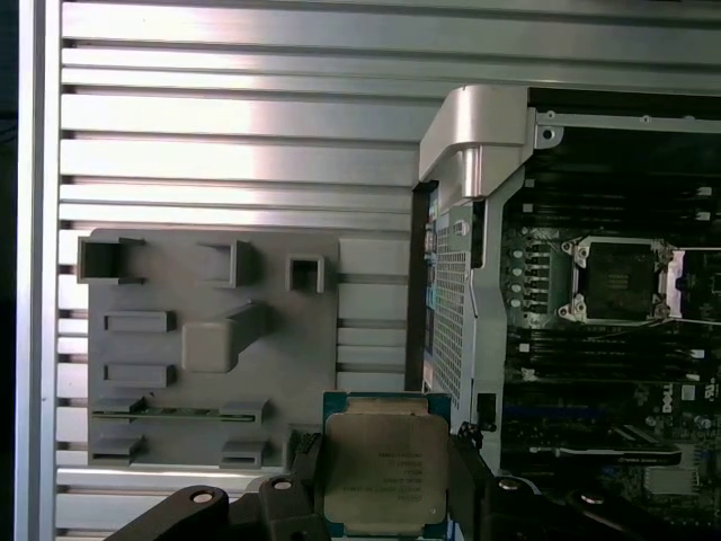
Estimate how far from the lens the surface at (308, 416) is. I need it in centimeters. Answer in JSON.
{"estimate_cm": 39.5}
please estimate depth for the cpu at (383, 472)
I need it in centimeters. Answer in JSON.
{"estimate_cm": 15.3}
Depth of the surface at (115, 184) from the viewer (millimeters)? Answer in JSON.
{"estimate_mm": 394}
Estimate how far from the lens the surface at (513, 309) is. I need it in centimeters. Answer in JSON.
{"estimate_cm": 37.9}
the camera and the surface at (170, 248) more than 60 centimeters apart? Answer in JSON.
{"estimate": false}
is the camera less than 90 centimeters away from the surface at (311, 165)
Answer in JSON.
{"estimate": true}
